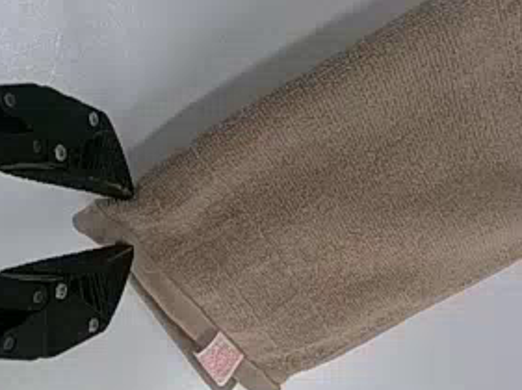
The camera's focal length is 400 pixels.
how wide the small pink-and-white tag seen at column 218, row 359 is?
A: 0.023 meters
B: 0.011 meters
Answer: A: 0.023 meters
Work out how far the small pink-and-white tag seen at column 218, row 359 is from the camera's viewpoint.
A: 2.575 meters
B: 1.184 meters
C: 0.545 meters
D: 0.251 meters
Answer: D: 0.251 meters
